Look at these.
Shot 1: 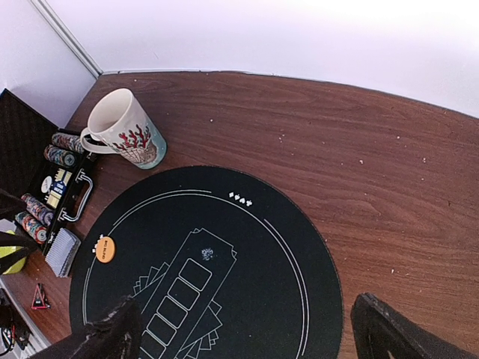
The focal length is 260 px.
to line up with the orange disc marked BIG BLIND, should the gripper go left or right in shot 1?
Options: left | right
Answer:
left
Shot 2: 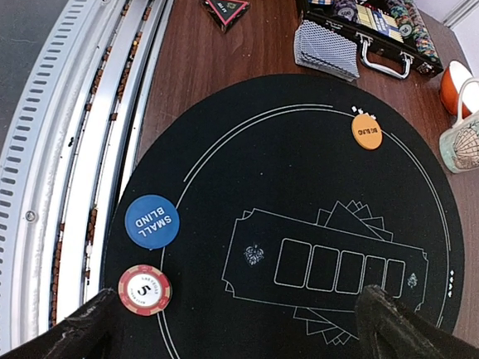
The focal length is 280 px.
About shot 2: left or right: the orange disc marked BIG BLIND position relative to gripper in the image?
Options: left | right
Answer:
right
